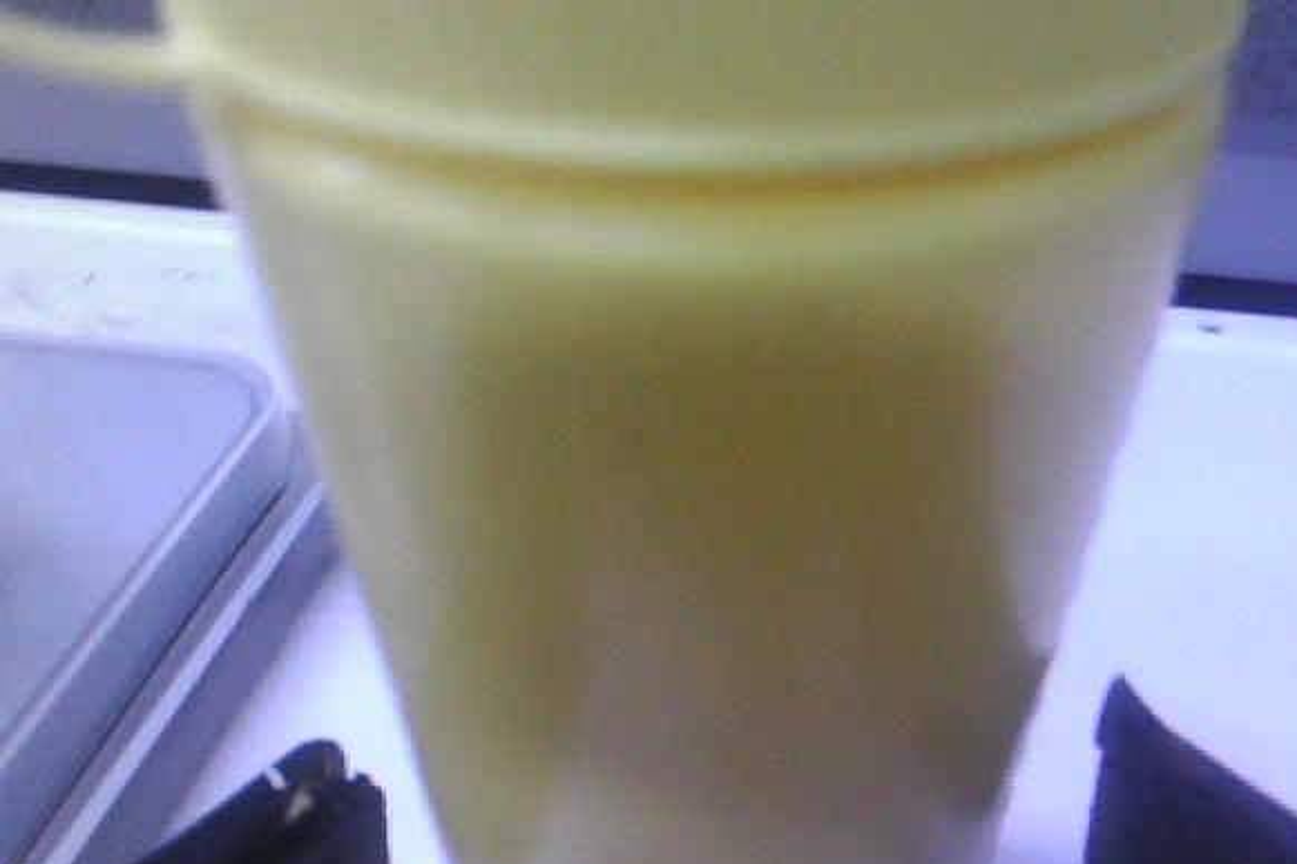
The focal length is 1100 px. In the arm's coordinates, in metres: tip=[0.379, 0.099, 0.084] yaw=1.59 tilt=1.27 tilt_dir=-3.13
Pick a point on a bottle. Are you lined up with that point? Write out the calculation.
Bottle: pixel (715, 445)
Spot straight below the gripper: (735, 812)
Error right in the picture ≈ -0.002 m
Error up in the picture ≈ 0.010 m
Picture right, in the arm's axes = (cos(yaw), sin(yaw)) = (cos(1.59), sin(1.59)) = (-0.019, 1.000)
Picture up, in the arm's axes = (-sin(yaw), cos(yaw)) = (-1.000, -0.019)
Move = error right · picture right + error up · picture up = -0.002 · (-0.019, 1.000) + 0.010 · (-1.000, -0.019) = (-0.010, -0.002) m
Target = tip + move = (0.379, 0.099) + (-0.010, -0.002) = (0.369, 0.097) m
Distance to move = √((-0.010)² + (-0.002)²) = 0.010 m
Lined up (within 0.02 m)? 0.010 < 0.02, so yes
